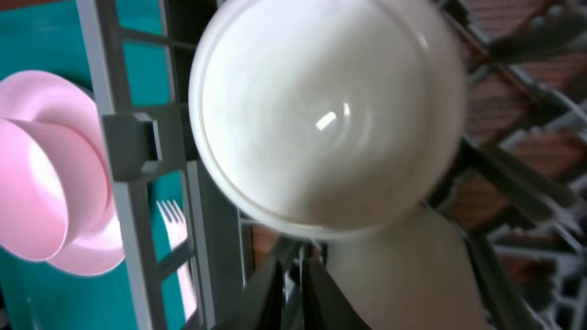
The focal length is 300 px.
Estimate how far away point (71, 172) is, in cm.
22.6
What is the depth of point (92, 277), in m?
0.31
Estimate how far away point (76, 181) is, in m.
0.23
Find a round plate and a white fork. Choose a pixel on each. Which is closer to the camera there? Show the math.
Round plate: at (328, 82), depth ≈ 9.6 cm
White fork: at (171, 214), depth ≈ 24.9 cm
Comparison: 9.6 < 24.9
Closer to the camera: round plate
